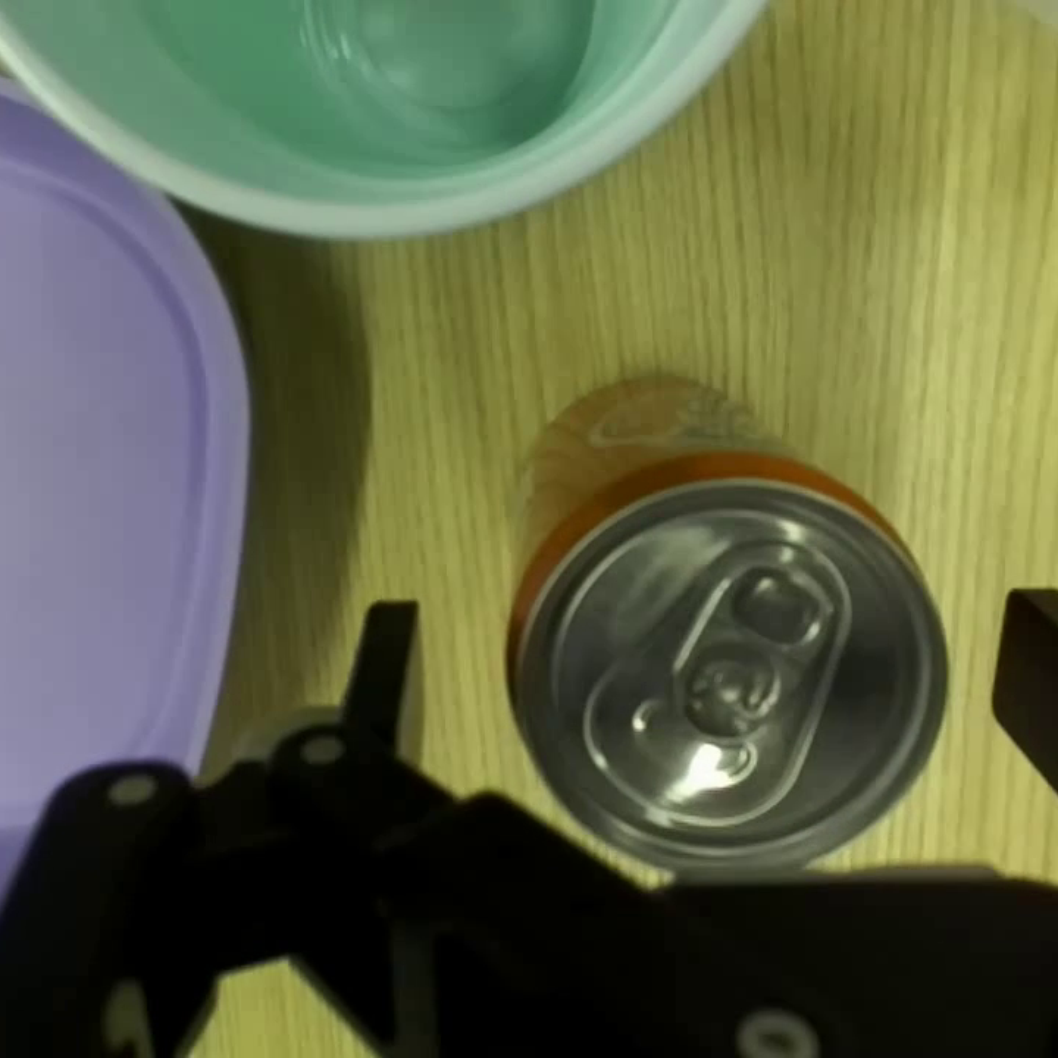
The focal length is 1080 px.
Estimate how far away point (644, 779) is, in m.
0.154
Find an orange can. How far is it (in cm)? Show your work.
Position in the image: (725, 634)
Opposite edges: (513, 607), (944, 650)
Apparent span = √((944 - 513)² + (650 - 607)²) = 433 px
Physical span ≈ 6.0 cm
Distance = focal length · physical span / apparent span = 1080 · 6.0 / 433 = 15.0 cm
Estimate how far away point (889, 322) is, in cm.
22.6
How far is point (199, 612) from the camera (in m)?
0.240
